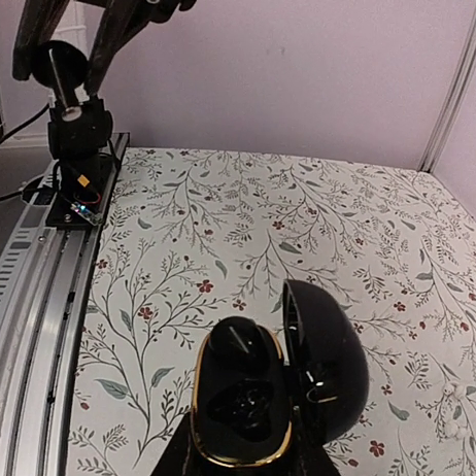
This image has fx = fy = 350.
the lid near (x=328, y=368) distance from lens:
3 inches.
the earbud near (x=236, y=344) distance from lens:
3 inches.
